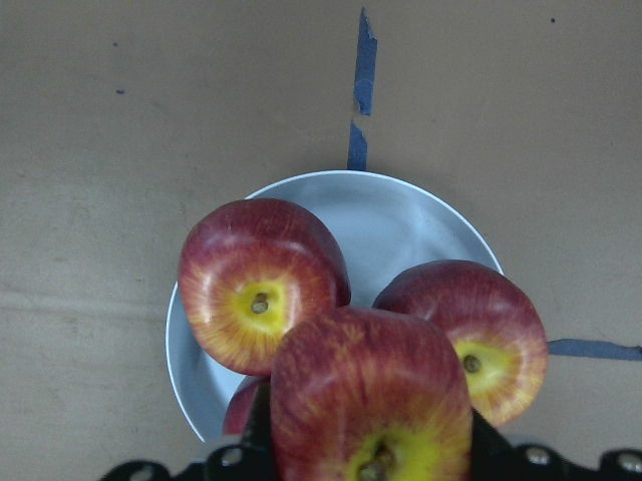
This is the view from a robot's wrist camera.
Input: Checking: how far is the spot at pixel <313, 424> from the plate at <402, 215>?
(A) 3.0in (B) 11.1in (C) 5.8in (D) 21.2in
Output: C
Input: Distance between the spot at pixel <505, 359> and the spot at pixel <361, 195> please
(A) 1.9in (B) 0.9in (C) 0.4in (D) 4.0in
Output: D
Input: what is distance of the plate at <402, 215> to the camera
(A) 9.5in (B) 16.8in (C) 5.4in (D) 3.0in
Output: A
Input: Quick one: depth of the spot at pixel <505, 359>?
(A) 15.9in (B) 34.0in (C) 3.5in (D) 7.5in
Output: D
